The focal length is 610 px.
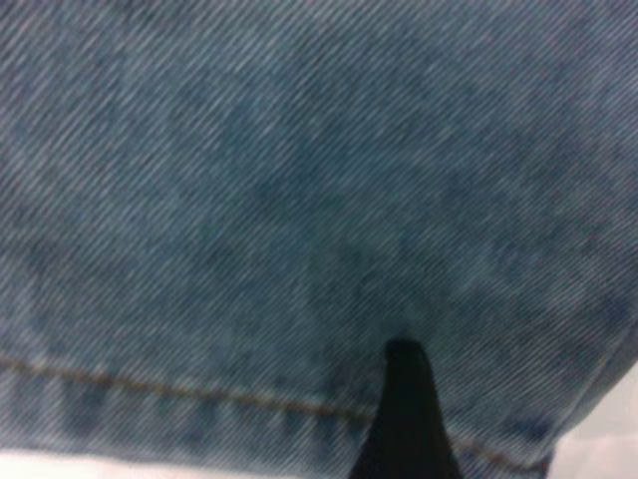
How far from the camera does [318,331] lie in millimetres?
129

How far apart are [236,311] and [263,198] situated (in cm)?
2.5

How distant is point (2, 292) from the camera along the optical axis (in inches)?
4.77

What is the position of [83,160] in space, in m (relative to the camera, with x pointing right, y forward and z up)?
(-0.046, 0.118, 0.016)

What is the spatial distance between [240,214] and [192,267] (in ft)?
0.049

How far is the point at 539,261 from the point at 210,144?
71 mm

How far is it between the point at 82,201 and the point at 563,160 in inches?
3.74

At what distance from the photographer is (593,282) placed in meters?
0.129

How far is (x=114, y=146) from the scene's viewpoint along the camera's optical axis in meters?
0.117

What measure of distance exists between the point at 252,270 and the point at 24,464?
0.063 m

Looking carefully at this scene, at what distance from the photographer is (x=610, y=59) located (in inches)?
4.65

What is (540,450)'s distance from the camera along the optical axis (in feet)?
0.450

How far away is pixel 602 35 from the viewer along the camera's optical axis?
0.380ft

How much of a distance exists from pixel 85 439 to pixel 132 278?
0.036 m

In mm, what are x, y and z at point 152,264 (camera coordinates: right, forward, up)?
(-35, 123, -4)

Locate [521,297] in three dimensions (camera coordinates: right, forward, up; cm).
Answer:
(4.1, 12.8, -1.1)

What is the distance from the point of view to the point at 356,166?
0.396ft

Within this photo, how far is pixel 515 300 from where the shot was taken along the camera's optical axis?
0.420ft
